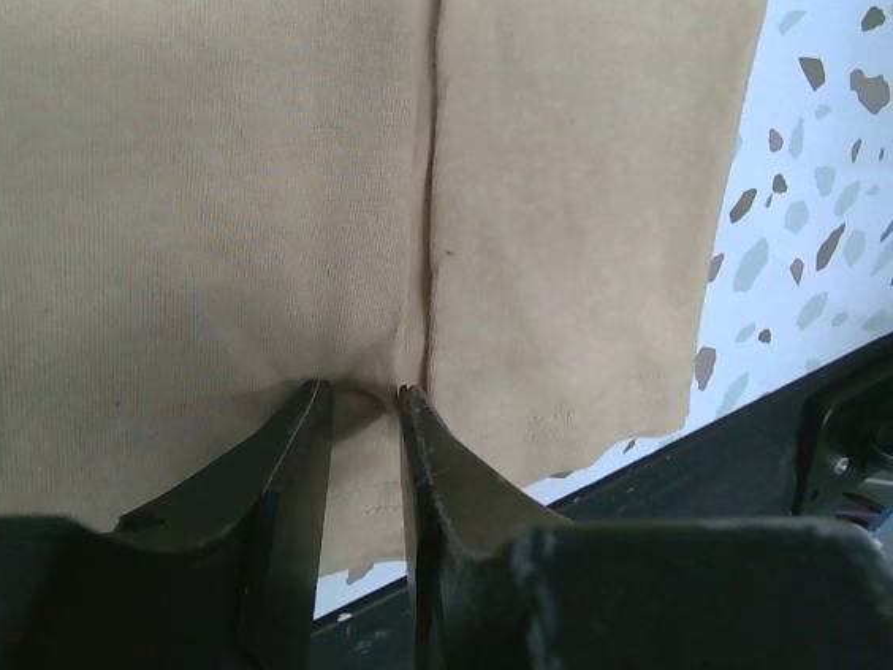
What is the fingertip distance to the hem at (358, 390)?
0.5 centimetres
